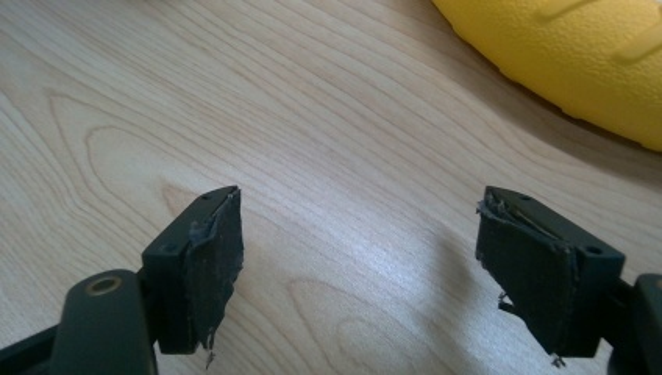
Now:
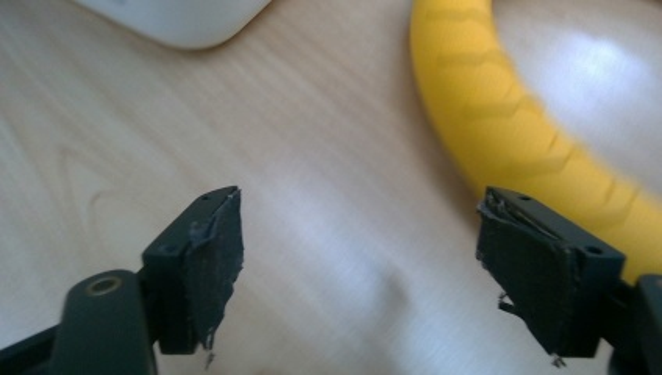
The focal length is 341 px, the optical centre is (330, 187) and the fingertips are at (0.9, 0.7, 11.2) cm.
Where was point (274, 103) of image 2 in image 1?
[267, 23]
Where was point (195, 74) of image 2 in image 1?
[179, 6]
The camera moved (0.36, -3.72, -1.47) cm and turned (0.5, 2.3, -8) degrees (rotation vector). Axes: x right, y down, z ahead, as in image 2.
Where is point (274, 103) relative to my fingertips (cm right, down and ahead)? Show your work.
Same point in image 1: (267, 23)
Lens distortion: small
With the camera's turn undone = (267, 23) rotated by (-0.5, -2.3, 8) degrees = (276, 17)
Parallax in y = 17 - 103 = -86 px
Pixels from centre = 17 - 187 = -170 px
Depth = (focal length * move down - pixels from centre * move ahead) / parallax = (341 * (-3.72) - (-170) * (-1.47)) / (-86) = (-1268.52 - 249.9) / (-86) = -1518.42 / (-86) = 17.7 cm
Right of the camera = (x - centre x) * depth / focal length = (274 - 330) * 17.7 / 341 = -2.9 cm
Down from the camera = (y - centre y) * depth / focal length = (103 - 187) * 17.7 / 341 = -4.4 cm
From the fingertips = (right, down, depth) - fingertips = (-2.9, -4.4, 17.7) - (0.9, 0.7, 11.2) = (-3.8, -5.1, 6.5) cm
Would closing now pinch that exact spot? no
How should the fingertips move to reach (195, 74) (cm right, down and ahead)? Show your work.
Same point in image 1: (179, 6)
Lens distortion: small
With the camera's turn undone = (179, 6) rotated by (-0.5, -2.3, 8) degrees = (190, -14)
Parallax in y = -14 - 74 = -88 px
Pixels from centre = -14 - 187 = -201 px
Depth = (focal length * move down - pixels from centre * move ahead) / parallax = (341 * (-3.72) - (-201) * (-1.47)) / (-88) = (-1268.52 - 295.47) / (-88) = -1563.99 / (-88) = 17.8 cm
Right of the camera = (x - centre x) * depth / focal length = (195 - 330) * 17.8 / 341 = -7.0 cm
Down from the camera = (y - centre y) * depth / focal length = (74 - 187) * 17.8 / 341 = -5.9 cm
From the fingertips = (right, down, depth) - fingertips = (-7.0, -5.9, 17.8) - (0.9, 0.7, 11.2) = (-7.9, -6.6, 6.6) cm
Would closing now pinch that exact spot? no
